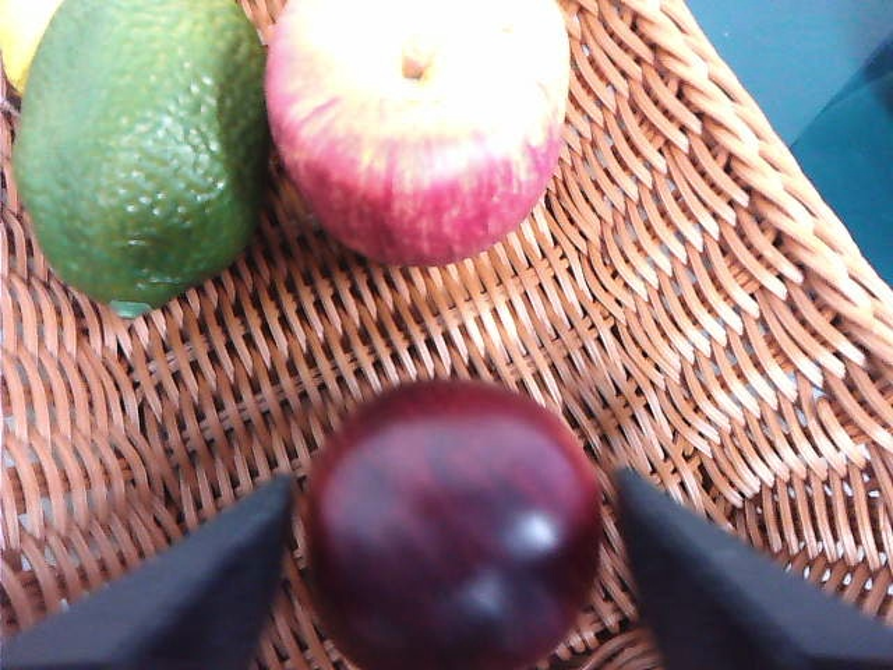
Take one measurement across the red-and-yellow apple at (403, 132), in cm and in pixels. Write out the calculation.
True span ≈ 6.1 cm
Edge pixels: (272, 132), (561, 132)
Apparent span = 561 - 272 = 289 px
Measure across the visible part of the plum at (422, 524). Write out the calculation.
True span ≈ 5.5 cm
Edge pixels: (304, 524), (600, 524)
Apparent span = 600 - 304 = 296 px
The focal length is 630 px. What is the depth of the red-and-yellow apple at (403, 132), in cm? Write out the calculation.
Depth = focal length · true span / apparent span = 630 · 6.1 / 289 = 13.3 cm
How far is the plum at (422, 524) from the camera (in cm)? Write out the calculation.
Depth = focal length · true span / apparent span = 630 · 5.5 / 296 = 11.7 cm
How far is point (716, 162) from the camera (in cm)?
14.6
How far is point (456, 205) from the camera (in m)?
0.132
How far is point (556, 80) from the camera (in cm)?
13.4
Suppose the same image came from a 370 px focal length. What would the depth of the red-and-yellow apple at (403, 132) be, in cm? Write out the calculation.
Depth = focal length · true span / apparent span = 370 · 6.1 / 289 = 7.8 cm
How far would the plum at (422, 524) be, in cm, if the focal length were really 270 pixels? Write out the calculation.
Depth = focal length · true span / apparent span = 270 · 5.5 / 296 = 5.0 cm
